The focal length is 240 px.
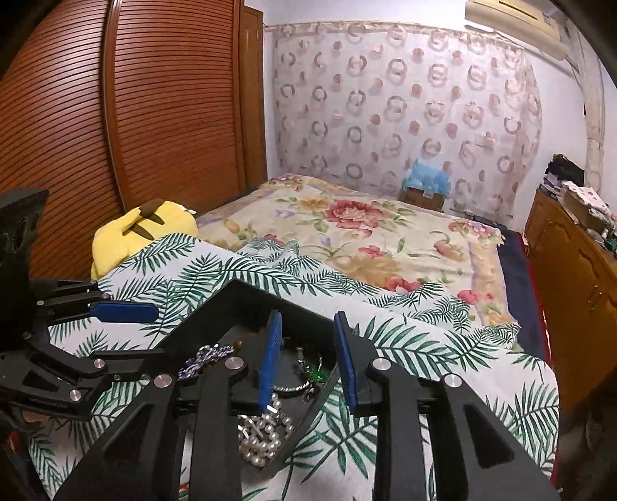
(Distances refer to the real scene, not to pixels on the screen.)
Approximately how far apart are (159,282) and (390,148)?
189.4 centimetres

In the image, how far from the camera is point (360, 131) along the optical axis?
5.632ft

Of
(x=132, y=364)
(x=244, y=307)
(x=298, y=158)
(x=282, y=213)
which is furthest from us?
(x=298, y=158)

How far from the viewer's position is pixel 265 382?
7.3 cm

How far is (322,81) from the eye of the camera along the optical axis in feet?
5.170

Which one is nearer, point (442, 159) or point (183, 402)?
point (183, 402)

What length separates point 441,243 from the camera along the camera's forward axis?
2.948ft

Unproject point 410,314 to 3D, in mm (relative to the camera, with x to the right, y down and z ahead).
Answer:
(251, 133, 533)

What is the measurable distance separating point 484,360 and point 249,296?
0.846ft

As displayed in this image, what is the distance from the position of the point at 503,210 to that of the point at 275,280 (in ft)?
6.598

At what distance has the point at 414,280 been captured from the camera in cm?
70.9

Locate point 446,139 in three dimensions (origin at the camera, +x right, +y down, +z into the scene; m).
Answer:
(1.080, -0.934, 1.435)

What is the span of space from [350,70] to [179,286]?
6.551 feet

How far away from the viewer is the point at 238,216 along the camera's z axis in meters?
0.975

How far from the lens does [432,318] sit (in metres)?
0.497

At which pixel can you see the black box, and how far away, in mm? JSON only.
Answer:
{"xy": [216, 308], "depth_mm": 213}

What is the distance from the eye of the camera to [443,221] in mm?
1035

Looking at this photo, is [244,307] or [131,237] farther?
[131,237]
